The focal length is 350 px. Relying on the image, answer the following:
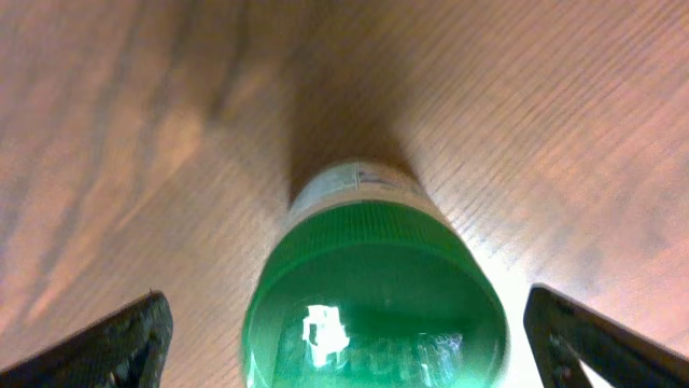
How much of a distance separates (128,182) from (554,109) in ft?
0.62

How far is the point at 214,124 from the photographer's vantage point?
151mm

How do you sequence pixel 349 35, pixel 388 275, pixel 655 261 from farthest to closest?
pixel 655 261 → pixel 349 35 → pixel 388 275

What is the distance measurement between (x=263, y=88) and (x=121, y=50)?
0.06 meters

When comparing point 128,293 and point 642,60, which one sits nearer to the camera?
point 642,60

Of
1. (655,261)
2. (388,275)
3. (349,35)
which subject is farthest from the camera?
(655,261)

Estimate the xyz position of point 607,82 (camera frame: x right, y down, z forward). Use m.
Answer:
(0.110, -0.046, 0.143)

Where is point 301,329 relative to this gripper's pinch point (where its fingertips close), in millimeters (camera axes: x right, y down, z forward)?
(-9, -4, -17)

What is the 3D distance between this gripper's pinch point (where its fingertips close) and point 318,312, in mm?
21

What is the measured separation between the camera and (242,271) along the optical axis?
0.556 ft

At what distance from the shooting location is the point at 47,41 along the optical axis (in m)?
0.14

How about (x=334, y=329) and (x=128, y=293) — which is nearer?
(x=334, y=329)

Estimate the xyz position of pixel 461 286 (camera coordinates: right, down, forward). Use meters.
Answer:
(0.026, 0.020, 0.076)

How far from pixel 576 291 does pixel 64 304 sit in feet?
0.84

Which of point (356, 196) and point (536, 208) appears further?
point (536, 208)

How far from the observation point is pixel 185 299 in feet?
0.57

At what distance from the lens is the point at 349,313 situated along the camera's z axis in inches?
3.00

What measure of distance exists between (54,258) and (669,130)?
289 mm

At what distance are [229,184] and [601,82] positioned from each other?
0.16 m

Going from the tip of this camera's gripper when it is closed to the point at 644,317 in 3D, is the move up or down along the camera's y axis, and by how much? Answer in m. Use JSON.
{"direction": "down", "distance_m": 0.028}

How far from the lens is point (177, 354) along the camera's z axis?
0.602 feet

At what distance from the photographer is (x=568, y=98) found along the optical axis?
14.5cm

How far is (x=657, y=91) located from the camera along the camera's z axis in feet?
0.47

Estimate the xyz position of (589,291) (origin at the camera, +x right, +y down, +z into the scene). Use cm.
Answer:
(12.2, 4.9, 17.0)

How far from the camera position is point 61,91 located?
0.15m

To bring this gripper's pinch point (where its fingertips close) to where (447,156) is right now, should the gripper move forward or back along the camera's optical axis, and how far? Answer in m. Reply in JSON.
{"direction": "forward", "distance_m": 0.058}

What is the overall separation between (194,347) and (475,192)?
16.2cm
